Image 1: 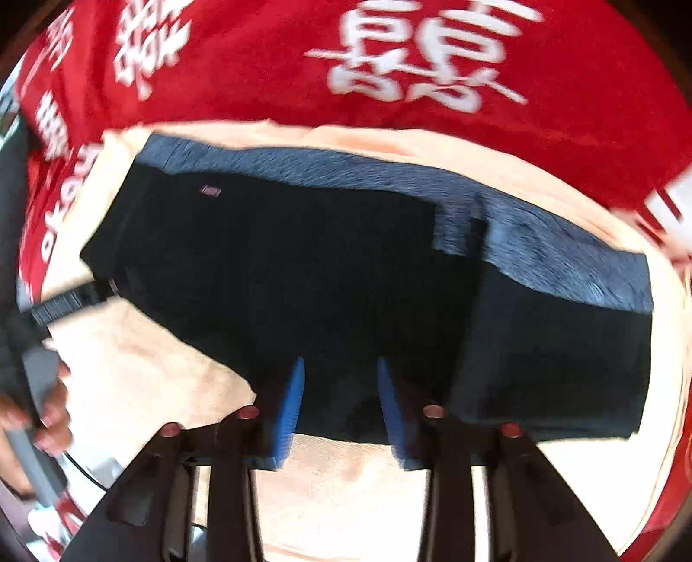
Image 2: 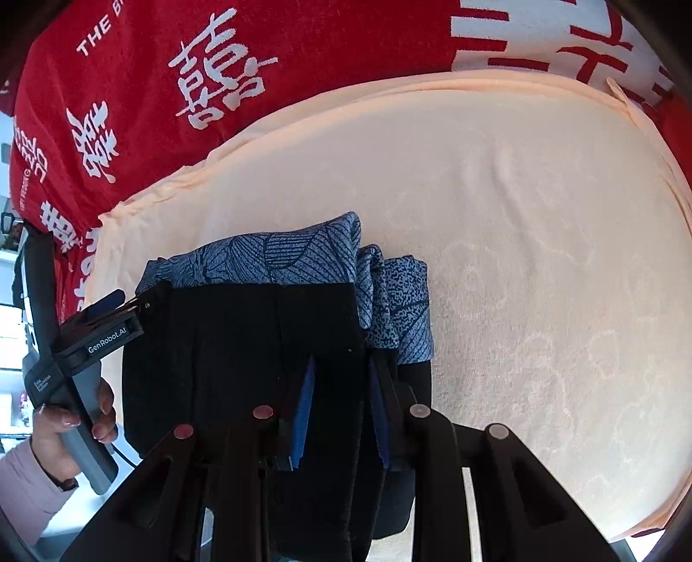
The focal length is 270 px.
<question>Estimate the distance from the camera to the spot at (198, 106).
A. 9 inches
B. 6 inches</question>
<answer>A</answer>
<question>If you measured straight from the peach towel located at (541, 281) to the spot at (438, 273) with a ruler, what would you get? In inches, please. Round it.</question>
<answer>3 inches</answer>
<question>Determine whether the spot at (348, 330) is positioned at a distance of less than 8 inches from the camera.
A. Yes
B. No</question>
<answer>A</answer>
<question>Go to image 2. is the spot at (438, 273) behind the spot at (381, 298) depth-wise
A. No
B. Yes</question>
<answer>B</answer>
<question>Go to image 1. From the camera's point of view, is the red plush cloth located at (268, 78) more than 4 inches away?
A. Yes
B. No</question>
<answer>A</answer>
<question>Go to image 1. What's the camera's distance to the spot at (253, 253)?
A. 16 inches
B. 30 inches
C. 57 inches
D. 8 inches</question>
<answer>D</answer>
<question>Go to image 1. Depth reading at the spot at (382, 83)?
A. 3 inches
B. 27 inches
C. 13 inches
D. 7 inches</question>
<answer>D</answer>
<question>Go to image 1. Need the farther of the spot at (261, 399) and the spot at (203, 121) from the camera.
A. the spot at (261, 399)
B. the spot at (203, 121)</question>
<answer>B</answer>
